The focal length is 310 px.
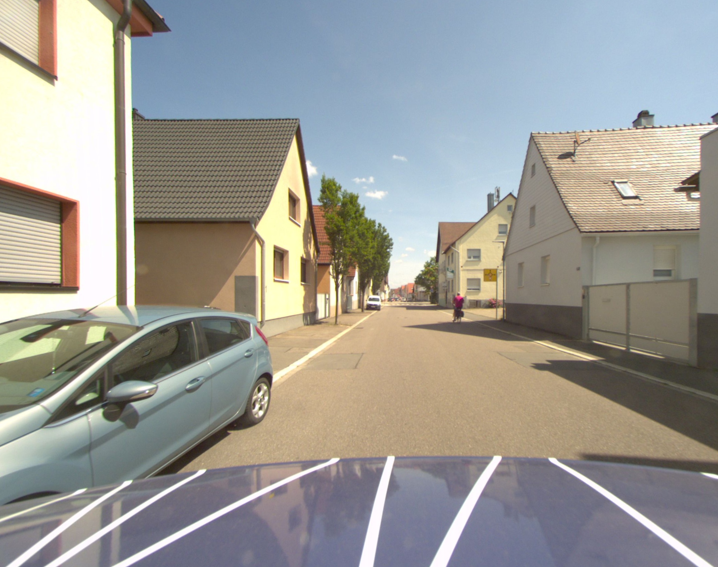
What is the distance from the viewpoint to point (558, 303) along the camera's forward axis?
11768mm

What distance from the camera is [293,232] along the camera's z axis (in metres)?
14.7

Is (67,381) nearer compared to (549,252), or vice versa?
(67,381)

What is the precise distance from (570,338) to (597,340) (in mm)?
1505

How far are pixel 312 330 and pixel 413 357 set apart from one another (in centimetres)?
777

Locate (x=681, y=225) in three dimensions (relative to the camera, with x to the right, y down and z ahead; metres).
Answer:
(11.05, -2.00, 9.75)

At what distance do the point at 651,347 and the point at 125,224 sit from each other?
37.8 ft

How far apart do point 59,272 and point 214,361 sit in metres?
2.85

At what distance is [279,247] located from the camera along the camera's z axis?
13.0 m

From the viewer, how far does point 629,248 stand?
9870 millimetres

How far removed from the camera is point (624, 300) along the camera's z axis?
8119 mm

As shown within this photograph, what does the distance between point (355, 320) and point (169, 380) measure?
1898cm

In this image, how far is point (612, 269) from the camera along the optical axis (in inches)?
392

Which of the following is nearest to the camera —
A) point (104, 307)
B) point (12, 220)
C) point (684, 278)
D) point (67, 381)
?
point (67, 381)

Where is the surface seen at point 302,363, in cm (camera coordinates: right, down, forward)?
(-142, 209, 825)

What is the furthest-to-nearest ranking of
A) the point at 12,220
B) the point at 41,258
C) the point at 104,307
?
the point at 104,307, the point at 41,258, the point at 12,220

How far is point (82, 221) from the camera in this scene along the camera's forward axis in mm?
5072

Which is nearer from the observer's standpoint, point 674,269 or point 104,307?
point 104,307

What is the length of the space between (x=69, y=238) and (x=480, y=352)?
30.4ft

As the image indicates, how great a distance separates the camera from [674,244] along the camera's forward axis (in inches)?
379

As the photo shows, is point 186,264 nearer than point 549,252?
Yes

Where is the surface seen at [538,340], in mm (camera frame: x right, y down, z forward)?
(6917, 2183, 11317)

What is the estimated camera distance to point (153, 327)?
3.16 metres
